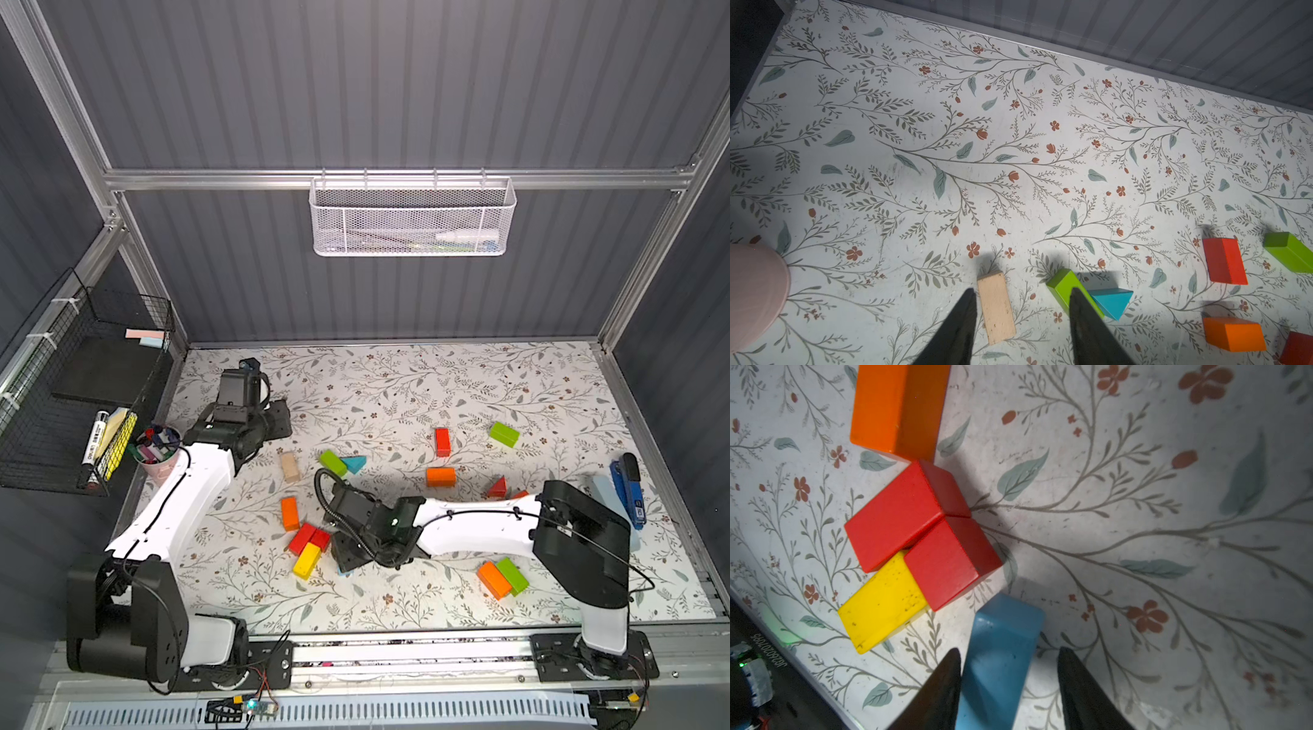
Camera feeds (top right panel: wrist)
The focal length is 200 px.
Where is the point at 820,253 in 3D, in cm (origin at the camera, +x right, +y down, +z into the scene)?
(-21.1, 6.9, 21.3)

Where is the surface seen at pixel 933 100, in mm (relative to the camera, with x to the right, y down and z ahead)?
(-127, -110, 293)

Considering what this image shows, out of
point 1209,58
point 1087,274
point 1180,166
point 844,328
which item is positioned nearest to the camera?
point 844,328

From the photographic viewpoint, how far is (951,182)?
264mm

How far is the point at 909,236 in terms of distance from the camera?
23.6 centimetres

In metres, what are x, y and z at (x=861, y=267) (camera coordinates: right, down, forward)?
(-0.172, 0.085, 0.218)

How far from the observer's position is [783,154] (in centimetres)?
23.3

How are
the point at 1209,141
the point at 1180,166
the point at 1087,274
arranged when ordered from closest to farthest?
the point at 1087,274, the point at 1180,166, the point at 1209,141

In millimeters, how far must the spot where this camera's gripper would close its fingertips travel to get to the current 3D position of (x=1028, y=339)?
180

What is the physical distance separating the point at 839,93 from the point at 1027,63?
0.28 meters

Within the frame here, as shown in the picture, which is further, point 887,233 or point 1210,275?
point 1210,275

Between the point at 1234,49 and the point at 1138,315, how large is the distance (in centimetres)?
50.5

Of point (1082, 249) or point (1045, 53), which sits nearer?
point (1082, 249)

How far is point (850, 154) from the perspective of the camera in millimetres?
248

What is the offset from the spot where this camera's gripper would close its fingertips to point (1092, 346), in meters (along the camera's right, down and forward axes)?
(0.023, -0.001, -0.030)

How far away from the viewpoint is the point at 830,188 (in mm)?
233

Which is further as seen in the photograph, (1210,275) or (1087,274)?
(1210,275)

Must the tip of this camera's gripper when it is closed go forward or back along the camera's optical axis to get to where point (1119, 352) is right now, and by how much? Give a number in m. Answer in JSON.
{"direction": "back", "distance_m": 0.034}

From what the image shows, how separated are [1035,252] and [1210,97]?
1.610 ft

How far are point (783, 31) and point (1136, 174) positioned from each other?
0.54 metres

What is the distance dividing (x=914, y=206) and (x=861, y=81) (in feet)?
0.60

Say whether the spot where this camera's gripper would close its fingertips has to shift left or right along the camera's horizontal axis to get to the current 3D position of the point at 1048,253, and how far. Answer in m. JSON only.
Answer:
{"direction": "right", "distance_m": 0.036}

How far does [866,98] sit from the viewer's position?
27.3 cm

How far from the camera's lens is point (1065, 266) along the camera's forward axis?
26.5 cm

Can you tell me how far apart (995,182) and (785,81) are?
0.29 m

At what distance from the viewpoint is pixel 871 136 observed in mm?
260

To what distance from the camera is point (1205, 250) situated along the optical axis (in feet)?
1.04
